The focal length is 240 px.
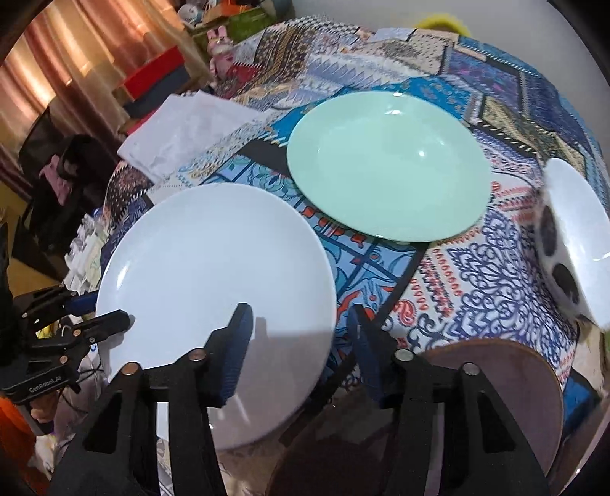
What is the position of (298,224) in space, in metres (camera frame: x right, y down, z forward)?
(0.000, -0.019, 0.151)

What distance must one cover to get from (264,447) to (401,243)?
0.156 meters

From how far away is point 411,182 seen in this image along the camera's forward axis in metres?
0.165

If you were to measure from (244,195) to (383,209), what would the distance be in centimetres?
10.1

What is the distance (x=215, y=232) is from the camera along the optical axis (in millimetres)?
168

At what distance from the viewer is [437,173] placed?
163mm

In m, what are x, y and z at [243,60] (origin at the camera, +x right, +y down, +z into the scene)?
(-0.184, -0.649, 0.580)

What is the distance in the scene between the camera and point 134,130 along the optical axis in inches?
21.02

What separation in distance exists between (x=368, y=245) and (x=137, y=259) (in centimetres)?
18.7

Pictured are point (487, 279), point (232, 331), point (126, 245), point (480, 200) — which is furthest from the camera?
point (126, 245)

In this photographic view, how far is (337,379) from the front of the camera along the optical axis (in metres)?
0.117

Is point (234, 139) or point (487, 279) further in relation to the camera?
point (234, 139)

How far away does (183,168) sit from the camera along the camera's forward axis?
26.5cm

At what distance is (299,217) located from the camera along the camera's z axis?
0.500 feet

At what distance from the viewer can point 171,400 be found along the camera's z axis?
51 millimetres

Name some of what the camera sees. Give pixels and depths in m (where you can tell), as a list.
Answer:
- green plate (389, 164): 0.177 m
- brown plate (496, 385)
- white spotted bowl (576, 237)

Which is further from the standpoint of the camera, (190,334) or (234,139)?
(234,139)

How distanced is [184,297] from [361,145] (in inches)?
7.60
